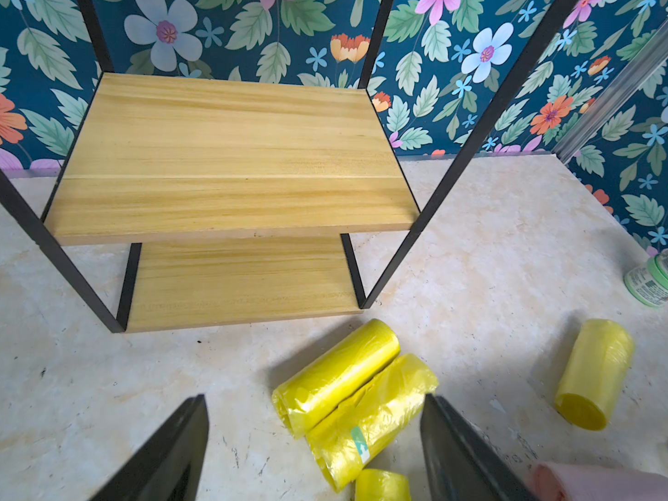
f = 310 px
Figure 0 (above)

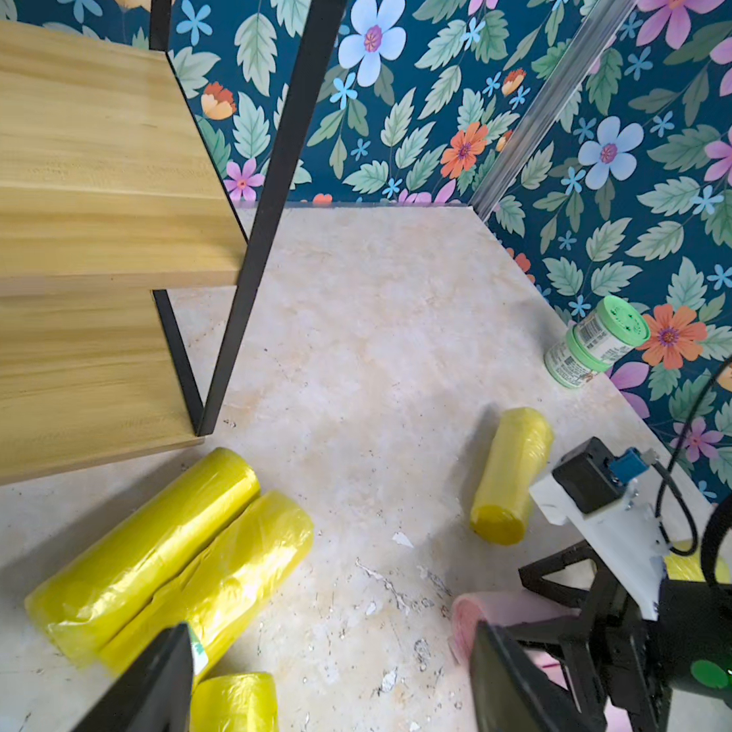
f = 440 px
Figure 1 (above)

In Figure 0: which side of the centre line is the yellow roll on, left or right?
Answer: right
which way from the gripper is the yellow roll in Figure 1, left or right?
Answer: left
